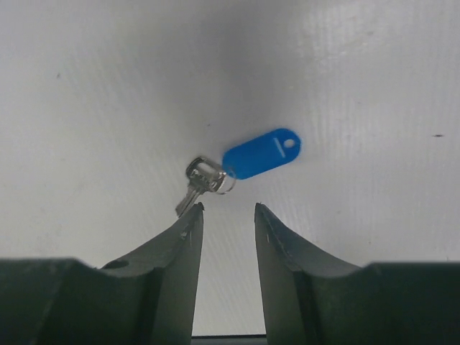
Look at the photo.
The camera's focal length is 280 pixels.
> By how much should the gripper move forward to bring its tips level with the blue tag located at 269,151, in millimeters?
Approximately 34 mm.
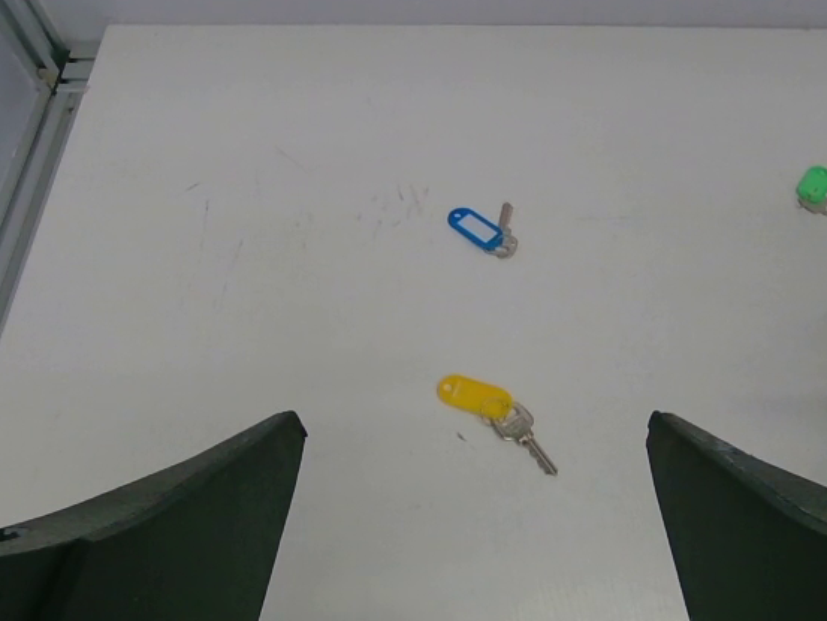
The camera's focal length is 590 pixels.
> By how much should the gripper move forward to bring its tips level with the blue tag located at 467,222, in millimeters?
Approximately 277 mm.
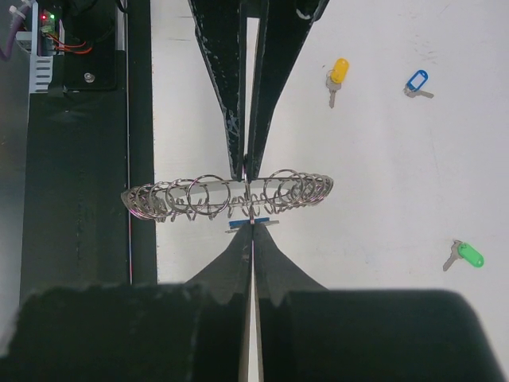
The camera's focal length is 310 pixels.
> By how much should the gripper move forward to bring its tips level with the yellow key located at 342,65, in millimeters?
Approximately 396 mm.
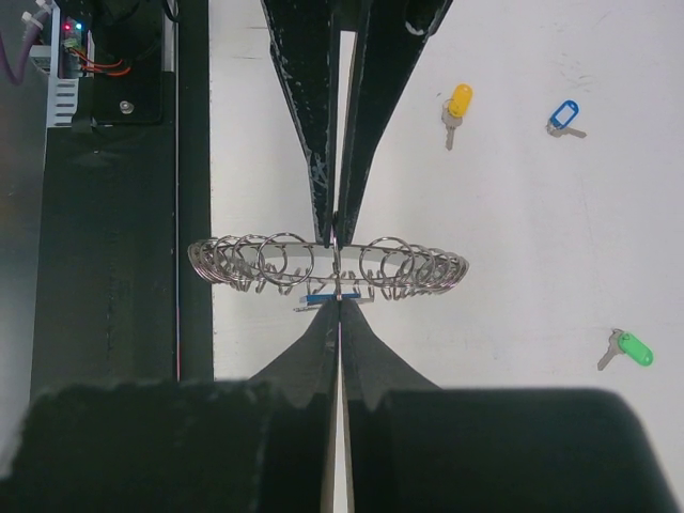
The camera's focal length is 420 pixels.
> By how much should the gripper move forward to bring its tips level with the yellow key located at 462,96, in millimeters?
Approximately 389 mm.
